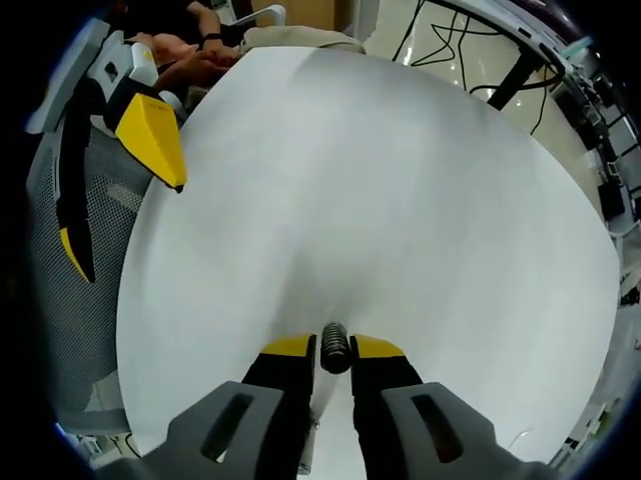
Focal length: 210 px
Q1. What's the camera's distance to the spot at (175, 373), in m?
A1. 0.135 meters.

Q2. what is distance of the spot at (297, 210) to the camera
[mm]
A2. 160 millimeters.

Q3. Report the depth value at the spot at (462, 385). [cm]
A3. 13.2 centimeters.

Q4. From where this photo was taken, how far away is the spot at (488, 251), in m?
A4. 0.153 meters.

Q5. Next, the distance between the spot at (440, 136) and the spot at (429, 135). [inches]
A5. 0.5 inches.

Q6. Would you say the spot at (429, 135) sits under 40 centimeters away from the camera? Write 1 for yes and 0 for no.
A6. 1

